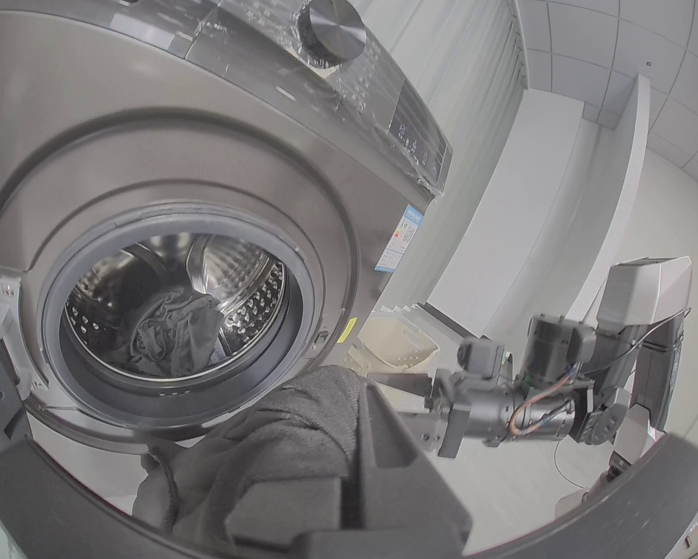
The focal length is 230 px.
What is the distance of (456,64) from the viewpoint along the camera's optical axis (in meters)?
0.903

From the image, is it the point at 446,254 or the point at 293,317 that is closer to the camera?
the point at 293,317

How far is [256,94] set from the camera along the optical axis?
12.9 centimetres

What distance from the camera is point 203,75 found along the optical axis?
100 millimetres

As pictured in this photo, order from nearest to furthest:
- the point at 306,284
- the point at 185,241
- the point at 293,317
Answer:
the point at 306,284 → the point at 293,317 → the point at 185,241

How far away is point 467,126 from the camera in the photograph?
1.290 m

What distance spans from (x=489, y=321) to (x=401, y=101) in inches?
97.97

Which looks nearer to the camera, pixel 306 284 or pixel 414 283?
pixel 306 284

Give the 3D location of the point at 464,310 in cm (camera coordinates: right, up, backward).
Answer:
(120.8, -33.8, -230.5)

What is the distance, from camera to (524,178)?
6.072 ft

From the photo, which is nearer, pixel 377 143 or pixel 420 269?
pixel 377 143

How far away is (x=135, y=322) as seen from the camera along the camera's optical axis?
0.327m

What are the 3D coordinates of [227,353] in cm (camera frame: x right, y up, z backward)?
(-23.2, -14.6, -41.2)

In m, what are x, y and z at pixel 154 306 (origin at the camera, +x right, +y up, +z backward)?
(-0.354, -0.058, -0.351)

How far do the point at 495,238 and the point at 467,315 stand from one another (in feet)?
2.742

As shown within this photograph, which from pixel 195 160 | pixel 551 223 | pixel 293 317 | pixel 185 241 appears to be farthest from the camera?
pixel 551 223

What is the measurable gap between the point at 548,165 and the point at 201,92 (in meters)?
2.793

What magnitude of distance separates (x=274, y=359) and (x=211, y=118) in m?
0.338

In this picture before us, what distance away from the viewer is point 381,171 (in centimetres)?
25.5

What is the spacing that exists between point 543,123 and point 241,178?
9.795 ft

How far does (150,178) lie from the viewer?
0.408 feet

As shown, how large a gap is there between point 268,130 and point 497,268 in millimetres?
2483

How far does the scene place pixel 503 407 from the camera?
0.175 metres
